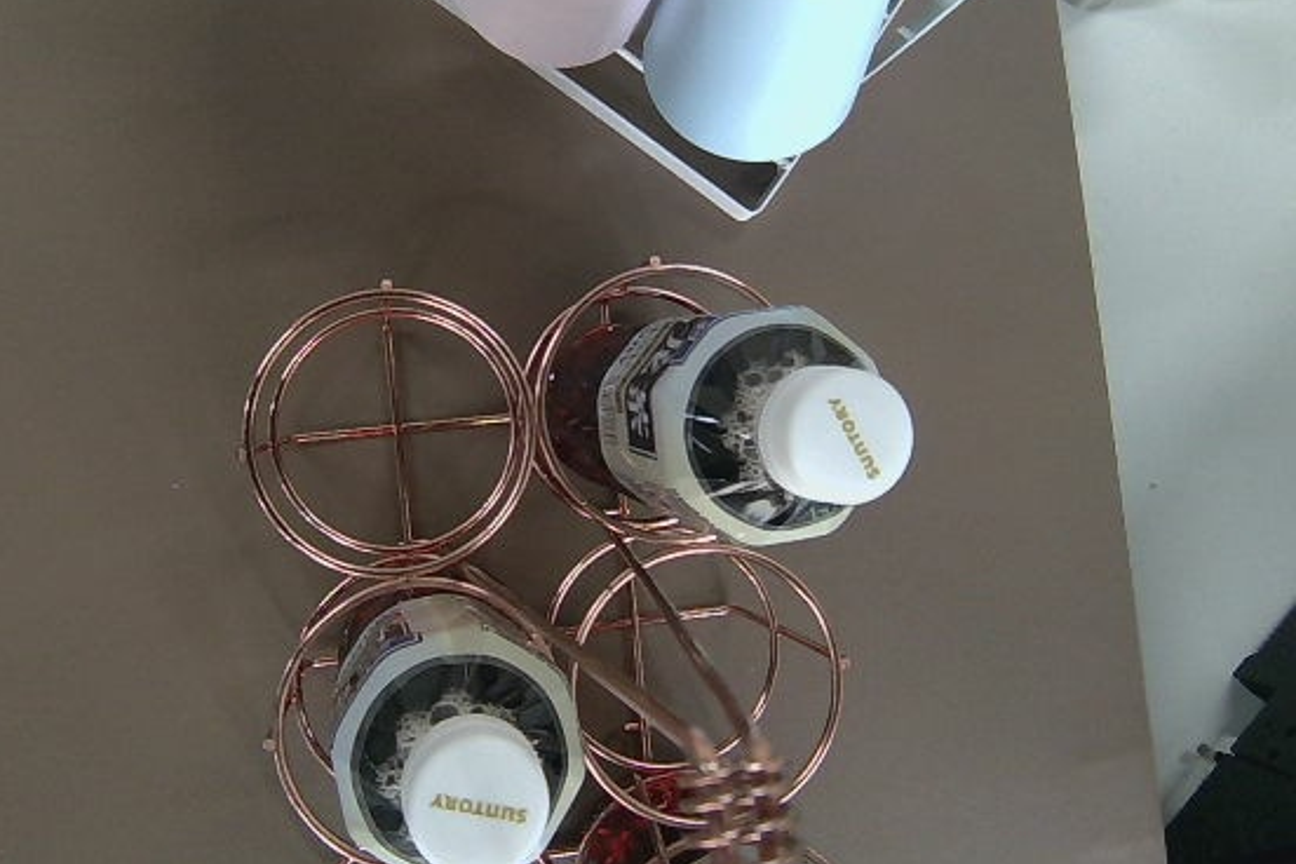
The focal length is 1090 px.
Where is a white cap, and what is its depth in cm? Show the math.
Position in the image: (834, 426)
Edges: (759, 435), (912, 435)
Size in pixels = 912 - 759 = 153 px
True size ≈ 3.3 cm
Depth = focal length * true size / size in pixels = 1090 * 3.3 / 153 = 23.5 cm
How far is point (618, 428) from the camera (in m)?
0.315
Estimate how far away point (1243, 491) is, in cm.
59.4
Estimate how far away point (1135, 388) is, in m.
0.589
